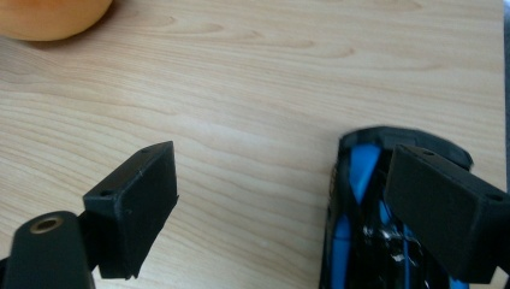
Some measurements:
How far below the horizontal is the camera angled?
66°
